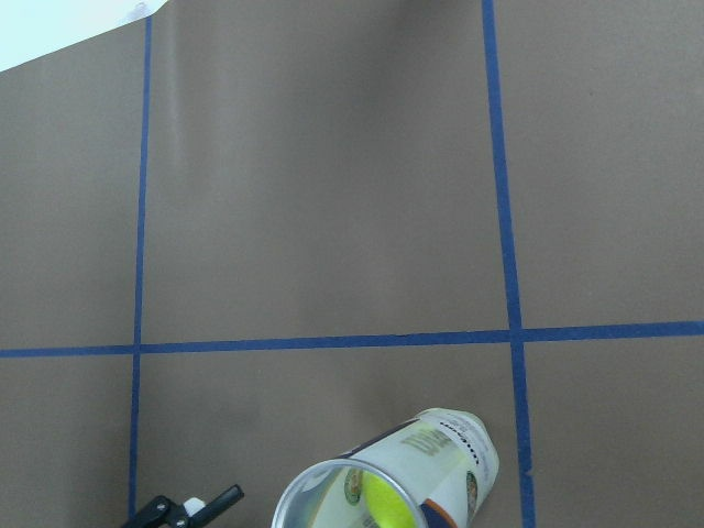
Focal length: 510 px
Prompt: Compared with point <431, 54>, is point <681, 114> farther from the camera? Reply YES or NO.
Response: NO.

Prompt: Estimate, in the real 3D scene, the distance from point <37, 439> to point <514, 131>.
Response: Measured in 3D, the distance from point <37, 439> to point <514, 131> is 63.2 cm.

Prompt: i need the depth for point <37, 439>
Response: Measured from the camera, point <37, 439> is 60.6 cm away.

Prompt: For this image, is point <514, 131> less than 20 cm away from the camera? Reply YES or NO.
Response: NO.

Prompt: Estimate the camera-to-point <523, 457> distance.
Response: Point <523, 457> sits 38.9 cm from the camera.

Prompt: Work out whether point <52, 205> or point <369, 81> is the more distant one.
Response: Measured from the camera, the farther of point <52, 205> and point <369, 81> is point <52, 205>.

